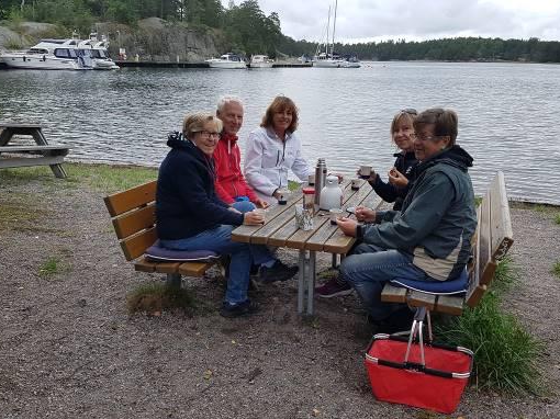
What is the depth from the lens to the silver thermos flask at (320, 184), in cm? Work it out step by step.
Edge pixels: (322, 158), (317, 205)
Physical size across the line of sight ≈ 39.4 cm
Size in the image = √((322 − 317)² + (205 − 158)²) = 47 px
Focal length ≈ 600 px
Depth = focal length × physical size / size in the image = 600 × 39.4 / 47 = 503.0 cm
